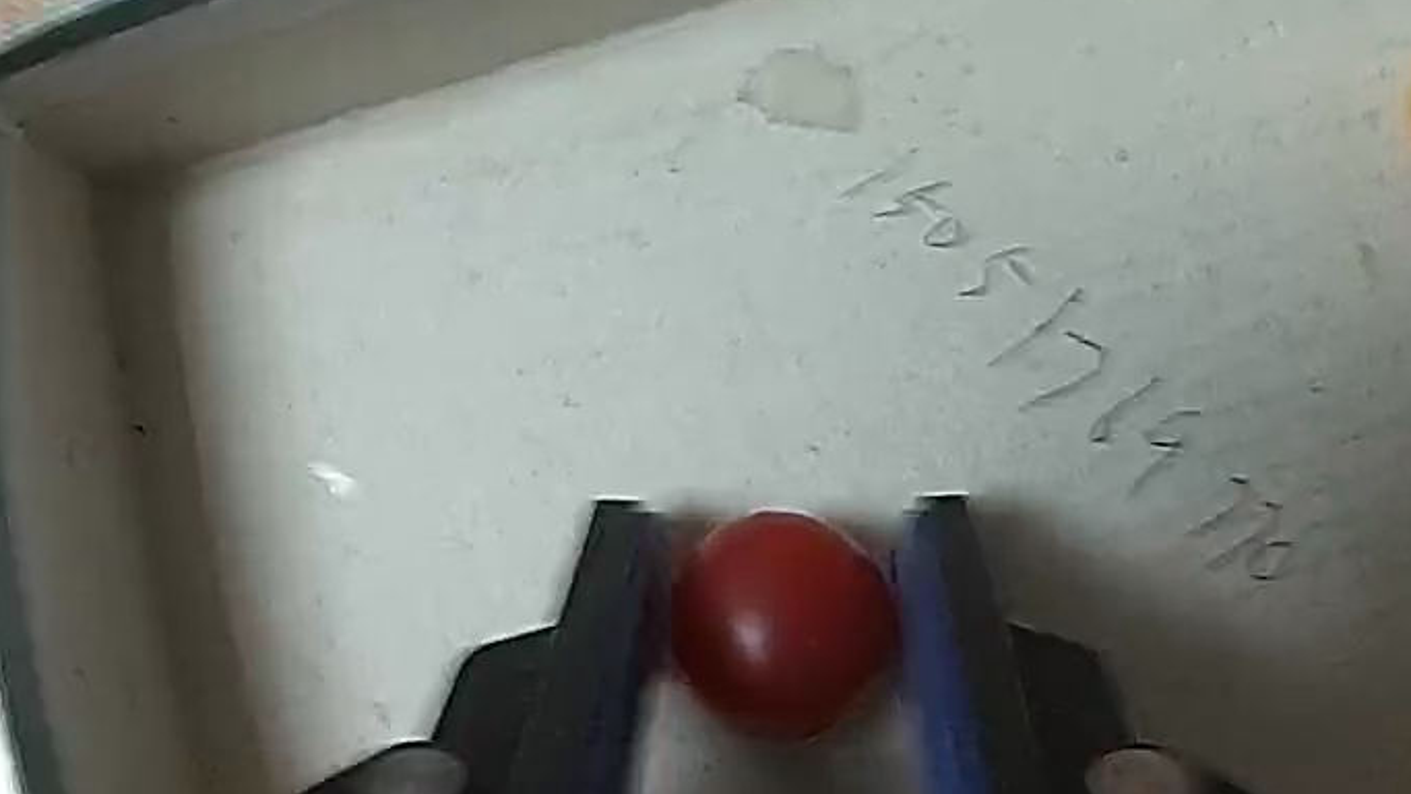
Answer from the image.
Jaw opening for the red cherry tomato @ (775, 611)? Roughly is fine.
2 cm
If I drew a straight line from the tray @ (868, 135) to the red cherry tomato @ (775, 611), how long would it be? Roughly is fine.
6 cm
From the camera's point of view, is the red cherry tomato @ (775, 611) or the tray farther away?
the tray
